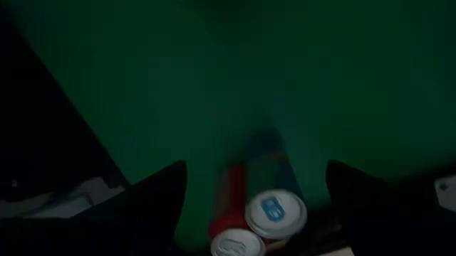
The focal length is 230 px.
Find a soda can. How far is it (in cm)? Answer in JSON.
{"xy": [236, 242], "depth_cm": 22.5}
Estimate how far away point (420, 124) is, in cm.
29.7
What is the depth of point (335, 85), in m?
0.29
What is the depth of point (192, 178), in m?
0.35
